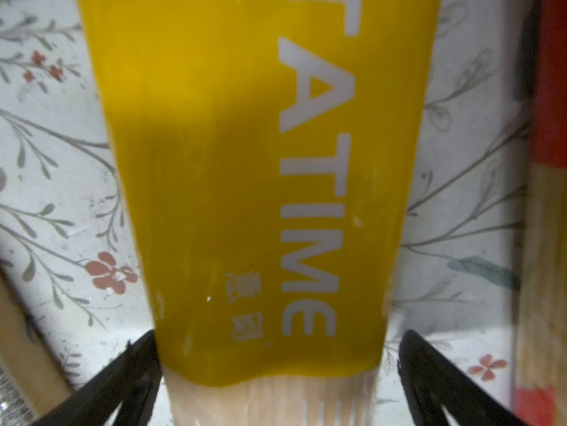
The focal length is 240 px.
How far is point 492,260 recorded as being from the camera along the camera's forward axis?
89 mm

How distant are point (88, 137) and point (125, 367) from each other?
6.9cm

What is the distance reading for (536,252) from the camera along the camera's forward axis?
0.077 metres

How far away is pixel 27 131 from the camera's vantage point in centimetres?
7.8

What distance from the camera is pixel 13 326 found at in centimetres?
9.5

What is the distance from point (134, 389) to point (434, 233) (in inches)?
4.33

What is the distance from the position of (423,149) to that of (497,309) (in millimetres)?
71

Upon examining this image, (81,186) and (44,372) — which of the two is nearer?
(81,186)

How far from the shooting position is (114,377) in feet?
0.222

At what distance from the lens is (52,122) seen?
0.077 meters

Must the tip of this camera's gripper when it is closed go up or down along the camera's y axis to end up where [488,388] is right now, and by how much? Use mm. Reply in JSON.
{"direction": "down", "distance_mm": 26}

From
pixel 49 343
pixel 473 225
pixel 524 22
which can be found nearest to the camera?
pixel 524 22

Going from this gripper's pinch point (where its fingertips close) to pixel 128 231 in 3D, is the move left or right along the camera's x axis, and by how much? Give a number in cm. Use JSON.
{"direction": "left", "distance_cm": 5.6}

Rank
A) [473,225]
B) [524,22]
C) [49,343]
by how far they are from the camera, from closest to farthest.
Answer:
[524,22] → [473,225] → [49,343]

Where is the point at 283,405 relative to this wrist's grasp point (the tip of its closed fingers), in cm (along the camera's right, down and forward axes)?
(0.1, 1.1, -1.5)

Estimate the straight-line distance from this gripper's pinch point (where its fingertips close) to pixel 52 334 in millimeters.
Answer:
102

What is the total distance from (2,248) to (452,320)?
0.594 feet

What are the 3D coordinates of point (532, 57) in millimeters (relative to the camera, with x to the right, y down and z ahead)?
(71, -42, 67)

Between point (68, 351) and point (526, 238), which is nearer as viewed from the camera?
point (526, 238)

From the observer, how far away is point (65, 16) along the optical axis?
0.067m

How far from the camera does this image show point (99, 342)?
4.23 inches

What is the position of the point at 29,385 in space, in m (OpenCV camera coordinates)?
(-0.103, 0.066, 0.098)

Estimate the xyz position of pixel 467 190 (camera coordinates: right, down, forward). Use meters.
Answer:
(0.062, -0.007, 0.081)

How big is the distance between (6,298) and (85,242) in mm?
41

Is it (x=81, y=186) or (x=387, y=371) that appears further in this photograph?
(x=387, y=371)

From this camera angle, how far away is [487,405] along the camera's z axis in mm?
62
